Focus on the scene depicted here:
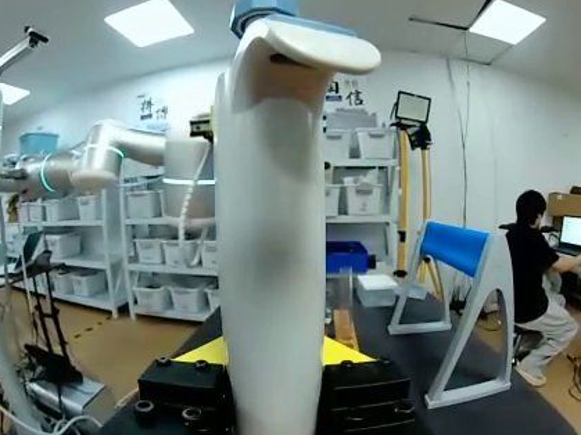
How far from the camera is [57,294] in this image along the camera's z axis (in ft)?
8.327

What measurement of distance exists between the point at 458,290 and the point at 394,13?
2653mm

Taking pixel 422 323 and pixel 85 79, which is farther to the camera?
pixel 85 79

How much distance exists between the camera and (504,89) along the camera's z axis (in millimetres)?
2416

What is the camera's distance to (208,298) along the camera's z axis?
242.2 centimetres

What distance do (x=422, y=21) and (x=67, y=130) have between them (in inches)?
167.08

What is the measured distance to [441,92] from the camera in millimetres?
2503

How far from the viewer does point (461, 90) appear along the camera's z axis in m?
2.476

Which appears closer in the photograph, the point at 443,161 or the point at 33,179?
the point at 33,179

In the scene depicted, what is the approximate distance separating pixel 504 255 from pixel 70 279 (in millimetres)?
3583

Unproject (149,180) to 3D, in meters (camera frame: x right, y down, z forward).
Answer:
(-1.456, -0.393, 2.766)

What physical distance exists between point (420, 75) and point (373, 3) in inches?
39.58

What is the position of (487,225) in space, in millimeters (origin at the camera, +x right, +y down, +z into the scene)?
(2030, 57, 2521)

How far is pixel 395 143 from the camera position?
6.957 ft

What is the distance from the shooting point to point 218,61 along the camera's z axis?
106.99 inches

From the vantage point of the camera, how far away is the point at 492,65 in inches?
94.96

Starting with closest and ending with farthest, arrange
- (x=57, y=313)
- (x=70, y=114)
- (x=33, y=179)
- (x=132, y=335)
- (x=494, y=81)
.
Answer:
(x=33, y=179) < (x=57, y=313) < (x=132, y=335) < (x=494, y=81) < (x=70, y=114)
